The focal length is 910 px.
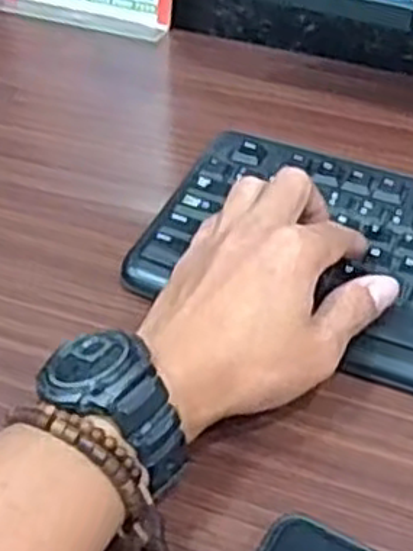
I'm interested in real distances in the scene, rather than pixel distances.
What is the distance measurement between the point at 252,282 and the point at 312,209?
0.266ft

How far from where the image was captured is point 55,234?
52.6 cm

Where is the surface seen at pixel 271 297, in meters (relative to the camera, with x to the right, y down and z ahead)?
(0.028, 0.009, 0.395)

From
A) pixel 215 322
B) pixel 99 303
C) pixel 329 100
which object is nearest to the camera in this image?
pixel 215 322

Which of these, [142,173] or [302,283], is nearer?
[302,283]

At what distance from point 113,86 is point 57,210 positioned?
15.9cm

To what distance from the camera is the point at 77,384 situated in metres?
0.354

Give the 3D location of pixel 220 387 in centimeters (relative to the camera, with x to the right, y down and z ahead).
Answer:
(0.6, 4.5, 37.9)

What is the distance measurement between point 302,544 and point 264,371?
0.068 metres

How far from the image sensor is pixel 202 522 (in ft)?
1.279

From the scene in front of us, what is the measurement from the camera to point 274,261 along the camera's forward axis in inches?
15.76

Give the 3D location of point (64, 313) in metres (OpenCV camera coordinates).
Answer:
(-0.074, 0.019, 0.481)

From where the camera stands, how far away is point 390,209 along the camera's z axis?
1.697 ft

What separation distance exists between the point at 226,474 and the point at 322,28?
1.401ft

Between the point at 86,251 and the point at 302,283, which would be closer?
the point at 302,283

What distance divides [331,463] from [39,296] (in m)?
0.176

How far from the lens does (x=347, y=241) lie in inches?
17.44

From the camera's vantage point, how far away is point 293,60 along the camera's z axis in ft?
2.284

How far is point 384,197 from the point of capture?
52.4 centimetres

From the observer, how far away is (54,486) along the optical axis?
32.7cm

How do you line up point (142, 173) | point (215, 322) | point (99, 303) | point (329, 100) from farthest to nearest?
point (329, 100) > point (142, 173) > point (99, 303) > point (215, 322)

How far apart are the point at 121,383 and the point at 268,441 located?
0.323ft
